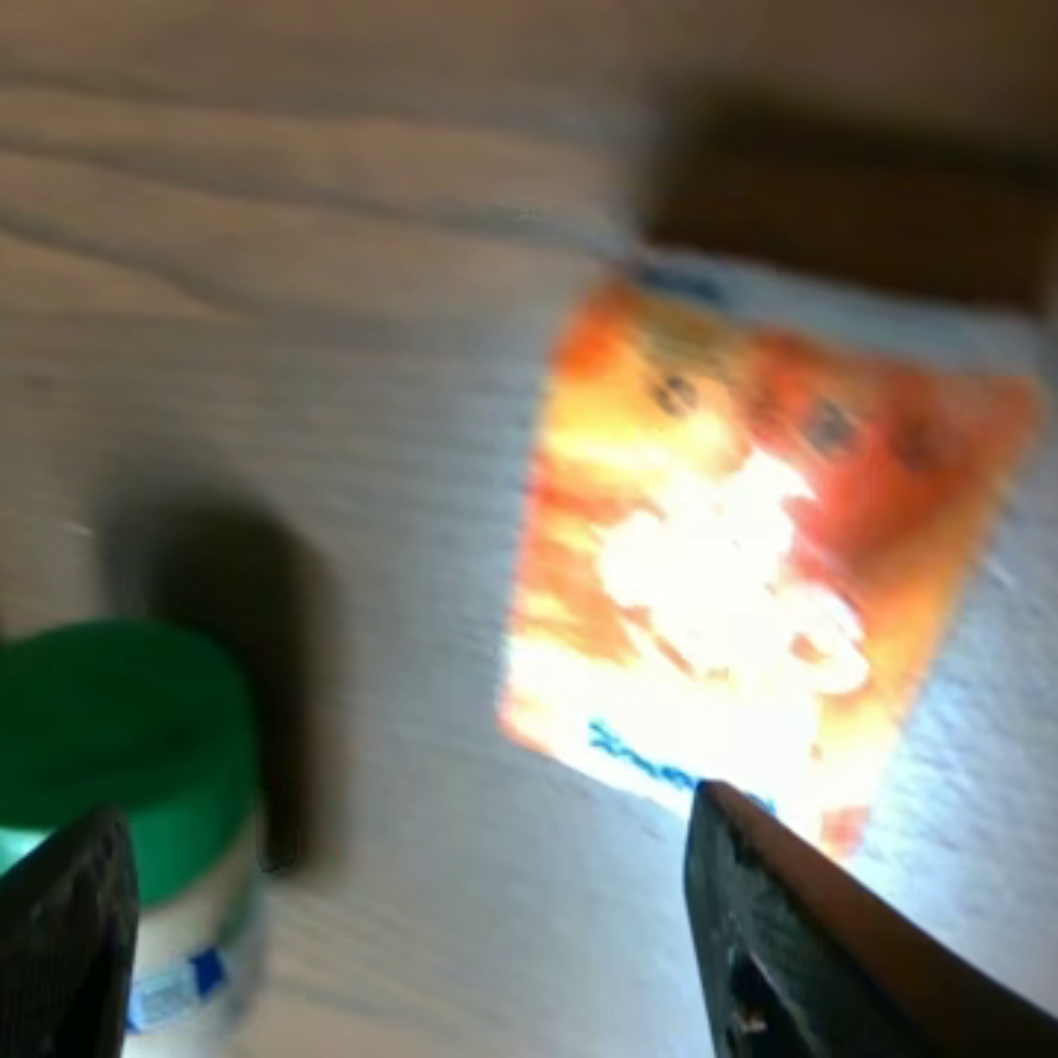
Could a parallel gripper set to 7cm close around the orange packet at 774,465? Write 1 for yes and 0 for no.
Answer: 1
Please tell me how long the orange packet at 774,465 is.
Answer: 7.2cm
